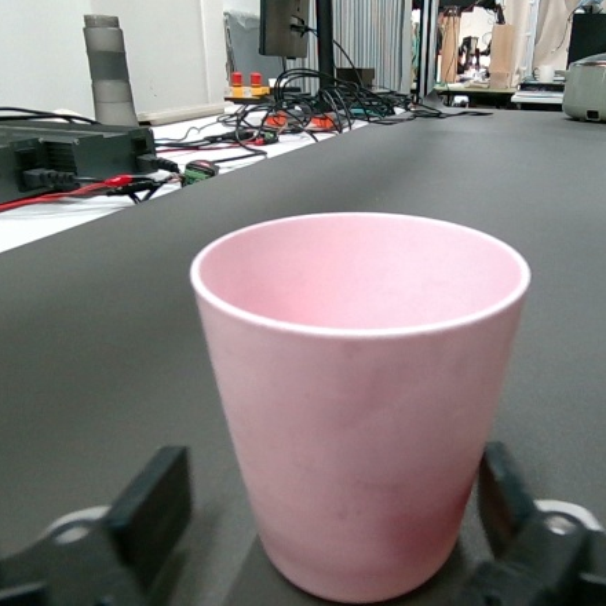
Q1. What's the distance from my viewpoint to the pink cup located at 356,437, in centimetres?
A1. 10.1 cm

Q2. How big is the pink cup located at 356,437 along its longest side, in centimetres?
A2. 9.8 cm

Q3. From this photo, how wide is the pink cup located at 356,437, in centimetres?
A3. 6.2 cm

